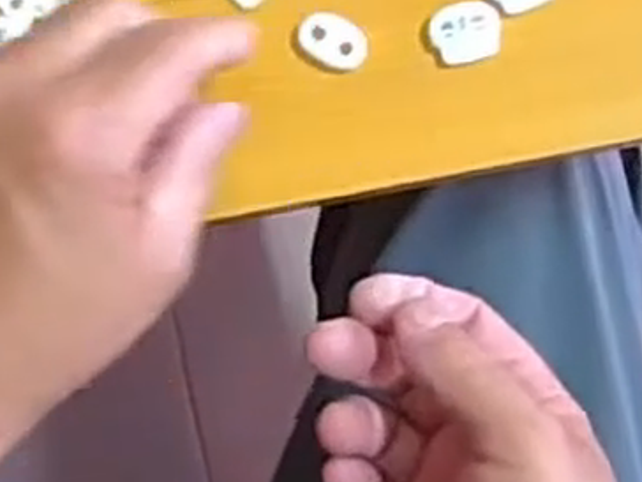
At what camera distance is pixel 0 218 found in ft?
1.100

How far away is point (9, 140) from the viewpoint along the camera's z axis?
1.104ft

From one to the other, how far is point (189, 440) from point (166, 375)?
48mm

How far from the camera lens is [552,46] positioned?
1.391 ft

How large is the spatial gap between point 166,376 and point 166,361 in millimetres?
11

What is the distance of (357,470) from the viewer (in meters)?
0.403

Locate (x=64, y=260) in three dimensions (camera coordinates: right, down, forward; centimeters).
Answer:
(-6.5, 0.5, 33.5)

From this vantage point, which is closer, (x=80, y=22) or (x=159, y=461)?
(x=80, y=22)

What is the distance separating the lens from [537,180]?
19.40 inches

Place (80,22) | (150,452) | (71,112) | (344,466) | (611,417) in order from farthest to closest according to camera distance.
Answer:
(150,452) → (611,417) → (344,466) → (80,22) → (71,112)

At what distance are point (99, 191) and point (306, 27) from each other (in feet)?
0.386

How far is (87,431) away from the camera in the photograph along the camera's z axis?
34.88 inches

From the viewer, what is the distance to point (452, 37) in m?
0.422

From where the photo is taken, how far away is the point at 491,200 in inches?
19.34

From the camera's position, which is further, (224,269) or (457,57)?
(224,269)

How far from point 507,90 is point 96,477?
548mm

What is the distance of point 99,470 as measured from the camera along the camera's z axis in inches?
34.90

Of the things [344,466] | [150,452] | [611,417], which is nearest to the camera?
[344,466]

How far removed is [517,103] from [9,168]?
0.171m

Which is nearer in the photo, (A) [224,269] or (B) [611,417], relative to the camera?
(B) [611,417]

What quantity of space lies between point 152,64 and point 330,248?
22.6 centimetres

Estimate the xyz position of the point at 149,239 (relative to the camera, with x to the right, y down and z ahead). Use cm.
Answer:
(-4.7, 0.0, 35.9)

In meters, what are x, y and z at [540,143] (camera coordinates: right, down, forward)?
(0.072, -0.032, 0.426)
